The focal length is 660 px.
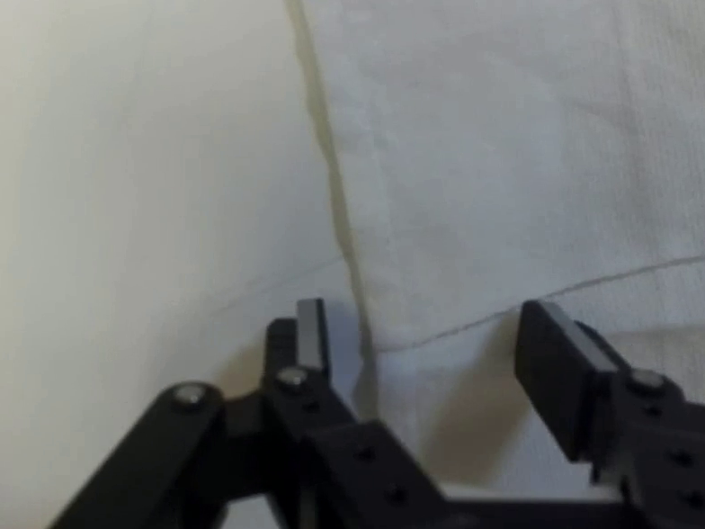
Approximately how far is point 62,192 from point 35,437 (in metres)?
0.067

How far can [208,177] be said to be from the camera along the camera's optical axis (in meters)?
0.163

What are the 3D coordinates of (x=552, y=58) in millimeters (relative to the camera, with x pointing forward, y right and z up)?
(162, 47, 49)

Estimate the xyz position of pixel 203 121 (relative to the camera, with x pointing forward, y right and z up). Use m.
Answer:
(0.161, -0.037, 0.035)

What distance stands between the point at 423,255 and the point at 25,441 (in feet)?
0.383

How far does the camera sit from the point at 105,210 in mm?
163

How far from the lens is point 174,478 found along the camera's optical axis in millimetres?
94

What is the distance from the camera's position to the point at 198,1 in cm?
15.7

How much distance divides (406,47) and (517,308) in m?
0.070

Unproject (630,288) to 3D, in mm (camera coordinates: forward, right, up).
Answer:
(171, 69, -6)

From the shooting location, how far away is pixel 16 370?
16.8cm

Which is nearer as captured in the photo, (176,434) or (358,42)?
(176,434)

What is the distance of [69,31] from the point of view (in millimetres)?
156

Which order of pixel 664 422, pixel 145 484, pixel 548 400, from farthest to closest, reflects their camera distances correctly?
pixel 548 400 > pixel 664 422 > pixel 145 484

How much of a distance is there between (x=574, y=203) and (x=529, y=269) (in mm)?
19

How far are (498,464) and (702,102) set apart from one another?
10.3 cm

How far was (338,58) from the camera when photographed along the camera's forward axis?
0.160 m

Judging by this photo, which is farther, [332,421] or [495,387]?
[495,387]

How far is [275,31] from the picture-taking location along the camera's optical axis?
0.158 metres

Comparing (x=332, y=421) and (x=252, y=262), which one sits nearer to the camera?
(x=332, y=421)

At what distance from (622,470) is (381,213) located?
0.082m

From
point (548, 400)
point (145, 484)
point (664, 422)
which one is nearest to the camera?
point (145, 484)

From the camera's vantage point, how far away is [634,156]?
16.7 centimetres
